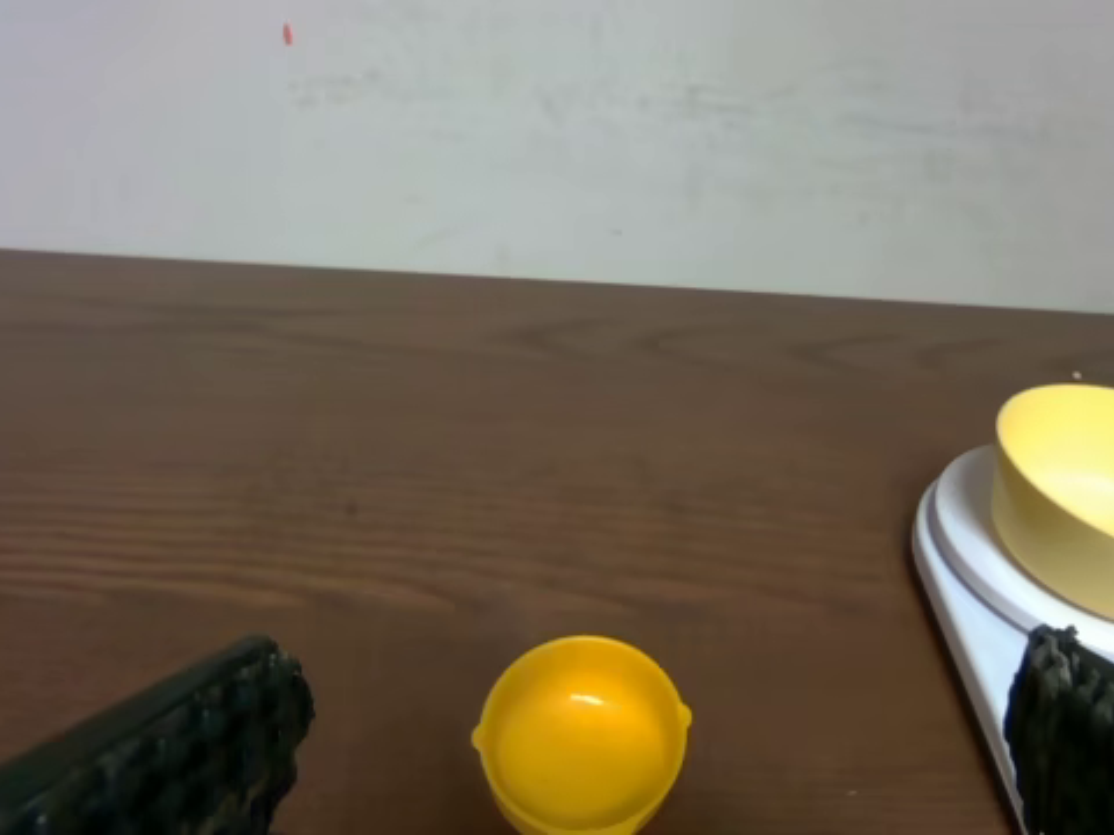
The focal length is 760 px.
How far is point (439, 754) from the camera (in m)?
0.258
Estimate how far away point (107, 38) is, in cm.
49.6
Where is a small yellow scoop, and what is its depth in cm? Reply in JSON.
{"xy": [579, 734], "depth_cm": 26.2}
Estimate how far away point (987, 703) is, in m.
0.273
